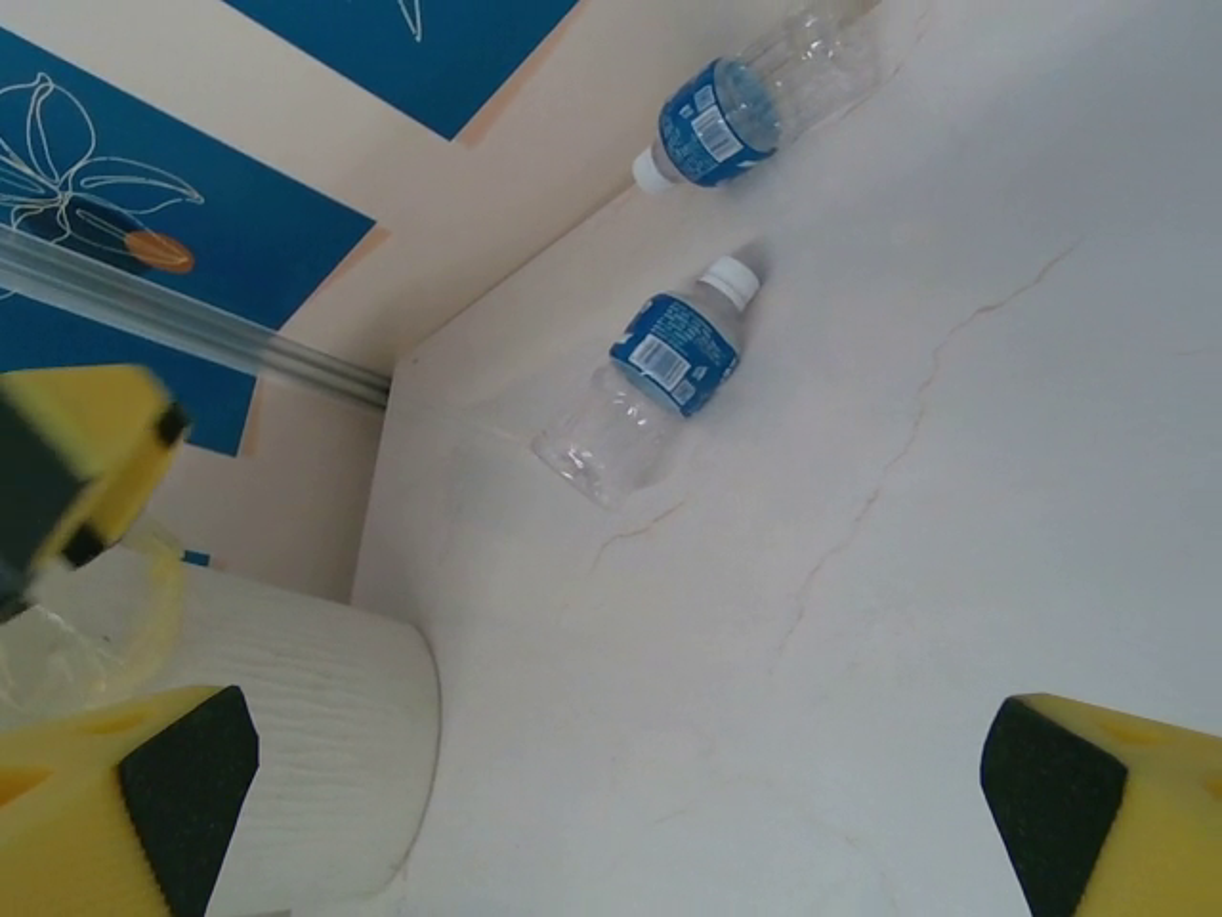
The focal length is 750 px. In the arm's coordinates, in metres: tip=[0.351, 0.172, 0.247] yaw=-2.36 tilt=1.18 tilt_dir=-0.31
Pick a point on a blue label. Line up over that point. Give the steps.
Blue label: at (673, 348)
Spot straight below the gripper: (1178, 807)
Error right in the picture ≈ -0.151 m
Error up in the picture ≈ 0.229 m
Picture right, in the arm's axes = (cos(yaw), sin(yaw)) = (cos(-2.36), sin(-2.36)) = (-0.710, -0.704)
Picture up, in the arm's axes = (-sin(yaw), cos(yaw)) = (0.704, -0.710)
Move = error right × picture right + error up × picture up = -0.151 × (-0.710, -0.704) + 0.229 × (0.704, -0.710) = (0.268, -0.056) m
New position = tip + move = (0.351, 0.172) + (0.268, -0.056) = (0.619, 0.116) m
Length of the move = √(0.268² + (-0.056)²) = 0.274 m
Lined up before moving (within 0.02 m)? 0.274 ≥ 0.02, so no
